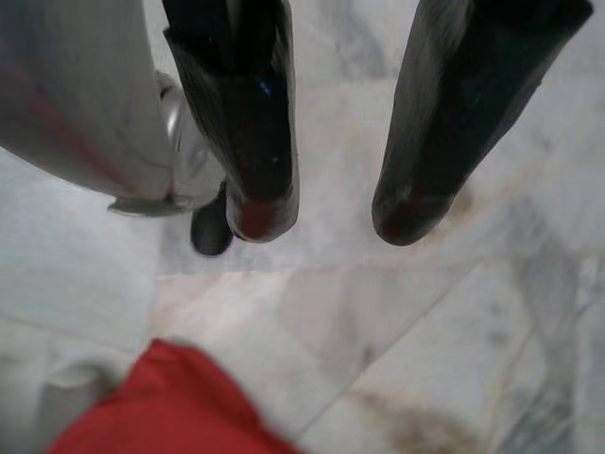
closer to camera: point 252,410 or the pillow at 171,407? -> The pillow at 171,407
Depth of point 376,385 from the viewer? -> 0.612 meters
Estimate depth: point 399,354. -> 0.615 meters
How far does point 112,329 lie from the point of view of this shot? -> 0.588 meters
